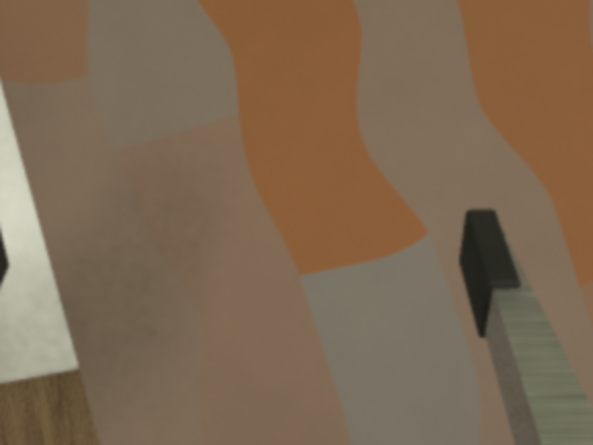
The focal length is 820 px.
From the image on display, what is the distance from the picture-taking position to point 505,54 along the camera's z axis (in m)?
0.380

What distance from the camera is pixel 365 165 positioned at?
1.246 feet

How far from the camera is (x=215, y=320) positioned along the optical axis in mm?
378

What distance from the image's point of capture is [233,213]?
38.0 centimetres
